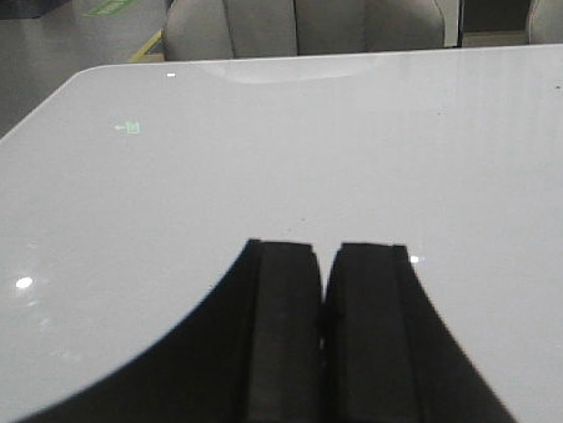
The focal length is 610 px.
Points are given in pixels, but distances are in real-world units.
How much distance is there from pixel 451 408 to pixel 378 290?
0.03 meters

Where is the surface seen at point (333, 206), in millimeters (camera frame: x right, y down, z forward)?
(42, -4, 494)

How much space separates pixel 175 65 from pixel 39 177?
34.0cm

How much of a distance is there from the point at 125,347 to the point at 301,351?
1.017 feet

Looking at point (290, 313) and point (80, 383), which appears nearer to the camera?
point (290, 313)

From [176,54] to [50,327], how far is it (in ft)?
2.23

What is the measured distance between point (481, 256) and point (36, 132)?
1.621ft

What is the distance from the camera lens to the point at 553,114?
0.62 meters

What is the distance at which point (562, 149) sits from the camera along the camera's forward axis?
1.807ft

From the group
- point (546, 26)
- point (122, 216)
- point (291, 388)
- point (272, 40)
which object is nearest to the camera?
point (291, 388)

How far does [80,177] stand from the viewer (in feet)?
1.90

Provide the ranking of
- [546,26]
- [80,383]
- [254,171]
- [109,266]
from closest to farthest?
[80,383] → [109,266] → [254,171] → [546,26]

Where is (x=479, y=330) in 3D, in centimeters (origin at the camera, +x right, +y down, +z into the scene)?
(11.6, 6.9, 36.0)

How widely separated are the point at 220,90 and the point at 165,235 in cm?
32.9

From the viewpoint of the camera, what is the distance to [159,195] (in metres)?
0.54

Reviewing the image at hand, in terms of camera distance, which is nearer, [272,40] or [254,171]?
[254,171]

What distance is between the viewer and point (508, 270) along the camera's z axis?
0.41 meters

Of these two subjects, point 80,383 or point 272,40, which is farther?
point 272,40

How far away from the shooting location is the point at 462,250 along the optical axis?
428mm

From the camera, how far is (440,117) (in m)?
0.64

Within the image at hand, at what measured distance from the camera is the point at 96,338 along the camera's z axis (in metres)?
0.39

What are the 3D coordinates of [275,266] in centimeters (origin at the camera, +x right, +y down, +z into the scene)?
(-0.1, 0.9, 10.7)

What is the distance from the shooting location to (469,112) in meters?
0.64
